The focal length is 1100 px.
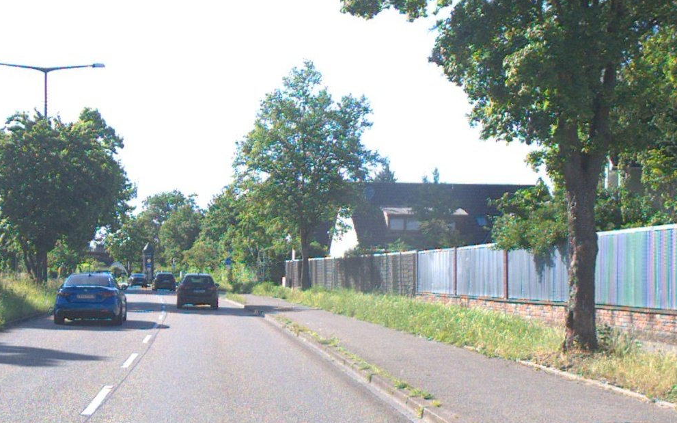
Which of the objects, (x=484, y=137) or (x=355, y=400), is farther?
(x=484, y=137)

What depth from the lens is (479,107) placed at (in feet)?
52.9

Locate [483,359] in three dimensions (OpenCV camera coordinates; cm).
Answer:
(241, 237, 1869)

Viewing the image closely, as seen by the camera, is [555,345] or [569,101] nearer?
[569,101]

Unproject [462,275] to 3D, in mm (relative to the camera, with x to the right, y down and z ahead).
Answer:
(4256, 2121, 38600)

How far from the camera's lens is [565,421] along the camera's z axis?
11.2m

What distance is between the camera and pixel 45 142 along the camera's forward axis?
48.8m

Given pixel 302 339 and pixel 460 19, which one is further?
pixel 302 339

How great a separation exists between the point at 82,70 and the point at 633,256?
41.1 m

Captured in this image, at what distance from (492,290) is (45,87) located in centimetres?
3268

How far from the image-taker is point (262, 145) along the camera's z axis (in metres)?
56.4

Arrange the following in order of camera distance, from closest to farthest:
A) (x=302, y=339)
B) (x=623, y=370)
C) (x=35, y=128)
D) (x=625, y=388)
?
(x=625, y=388)
(x=623, y=370)
(x=302, y=339)
(x=35, y=128)

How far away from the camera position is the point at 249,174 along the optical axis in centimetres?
6145

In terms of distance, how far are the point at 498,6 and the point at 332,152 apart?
44.7m

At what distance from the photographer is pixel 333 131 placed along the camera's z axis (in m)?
58.9

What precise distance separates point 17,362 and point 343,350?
20.8 ft

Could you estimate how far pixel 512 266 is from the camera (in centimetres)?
3268

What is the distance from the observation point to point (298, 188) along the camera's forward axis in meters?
56.5

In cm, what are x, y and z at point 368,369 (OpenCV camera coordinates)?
(47, 236, 1737)

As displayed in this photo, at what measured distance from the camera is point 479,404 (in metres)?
12.6

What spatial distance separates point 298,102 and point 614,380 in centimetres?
4637

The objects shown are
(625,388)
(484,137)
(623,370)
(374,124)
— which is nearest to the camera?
(625,388)

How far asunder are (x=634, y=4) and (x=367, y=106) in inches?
1798
